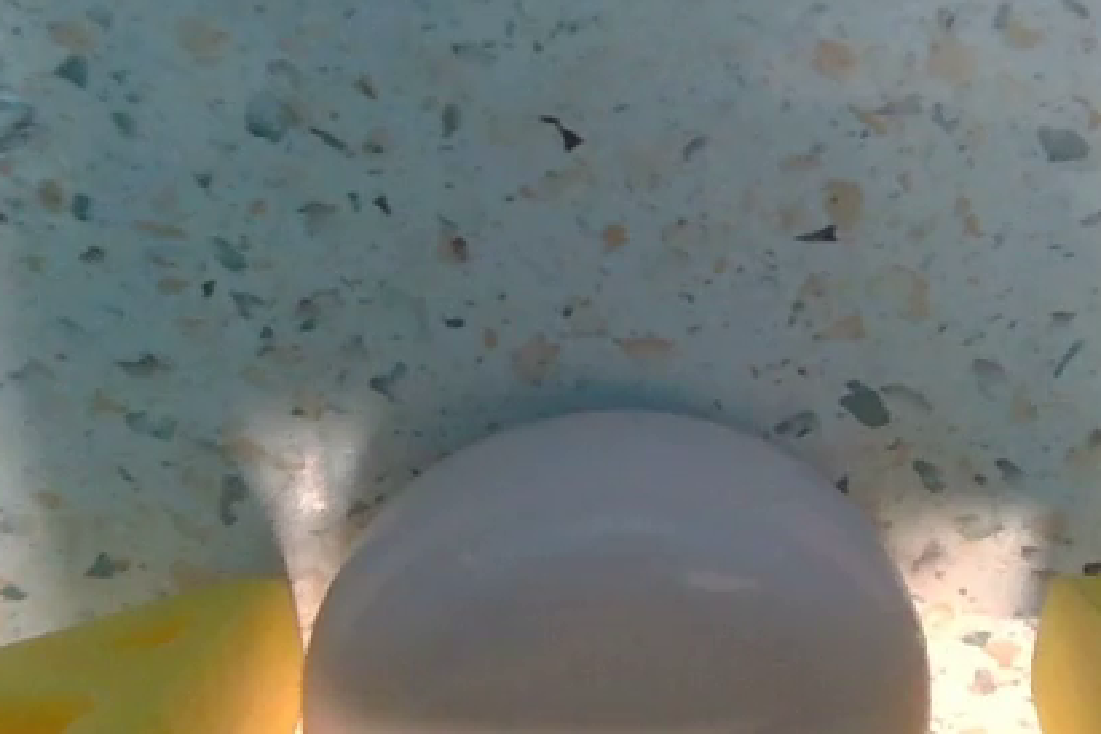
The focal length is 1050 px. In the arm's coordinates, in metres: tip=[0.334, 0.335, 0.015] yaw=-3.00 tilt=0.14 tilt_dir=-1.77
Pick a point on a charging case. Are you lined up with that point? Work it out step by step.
Charging case: pixel (612, 644)
Going straight down, the gripper lands at: (665, 630)
Error right in the picture: about -0.005 m
Error up in the picture: about 0.012 m
Picture right, in the arm's axes = (cos(yaw), sin(yaw)) = (cos(-3.00), sin(-3.00)) = (-0.990, -0.141)
Picture up, in the arm's axes = (-sin(yaw), cos(yaw)) = (0.141, -0.990)
Move = error right * picture right + error up * picture up = -0.005 * (-0.990, -0.141) + 0.012 * (0.141, -0.990) = (0.007, -0.011) m
Goal = tip + move = (0.334, 0.335) + (0.007, -0.011) = (0.341, 0.324) m
Distance to move = sqrt(0.007^2 + (-0.011)^2) = 0.013 m
Lined up (within 0.02 m)? 0.013 < 0.02, so yes
